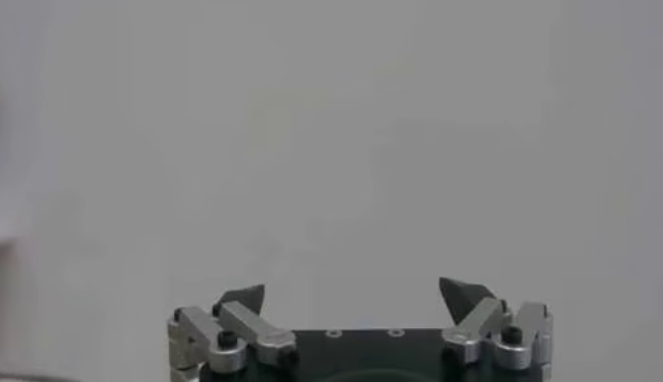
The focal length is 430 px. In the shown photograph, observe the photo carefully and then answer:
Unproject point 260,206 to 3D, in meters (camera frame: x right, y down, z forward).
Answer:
(-0.101, 0.022, 0.615)

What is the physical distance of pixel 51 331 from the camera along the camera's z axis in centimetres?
74.0

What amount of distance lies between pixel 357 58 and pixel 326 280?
0.31 m

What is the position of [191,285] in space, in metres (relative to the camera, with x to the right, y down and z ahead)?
(-0.206, 0.139, 0.637)

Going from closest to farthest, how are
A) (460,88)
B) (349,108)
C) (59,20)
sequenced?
(460,88)
(349,108)
(59,20)

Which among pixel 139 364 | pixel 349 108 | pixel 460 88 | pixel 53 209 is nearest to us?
pixel 460 88

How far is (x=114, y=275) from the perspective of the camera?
708mm

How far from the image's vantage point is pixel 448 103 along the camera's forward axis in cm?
53.4

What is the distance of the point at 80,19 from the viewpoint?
36.05 inches

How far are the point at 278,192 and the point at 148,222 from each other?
24.6 centimetres

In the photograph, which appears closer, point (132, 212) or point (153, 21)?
point (132, 212)

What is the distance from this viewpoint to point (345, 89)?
0.60 m

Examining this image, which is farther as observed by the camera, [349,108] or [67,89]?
[67,89]

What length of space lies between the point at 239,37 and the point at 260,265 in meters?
0.38

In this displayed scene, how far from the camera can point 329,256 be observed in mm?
550

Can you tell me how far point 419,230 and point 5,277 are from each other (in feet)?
2.62

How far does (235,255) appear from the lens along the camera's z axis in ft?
2.02

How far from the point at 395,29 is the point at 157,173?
0.44 meters

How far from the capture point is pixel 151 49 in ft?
2.64

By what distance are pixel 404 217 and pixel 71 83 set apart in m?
0.75

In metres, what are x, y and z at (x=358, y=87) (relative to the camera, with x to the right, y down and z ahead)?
(0.037, -0.142, 0.593)

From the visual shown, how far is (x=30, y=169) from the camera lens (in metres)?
0.86

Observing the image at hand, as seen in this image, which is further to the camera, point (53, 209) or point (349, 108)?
point (53, 209)
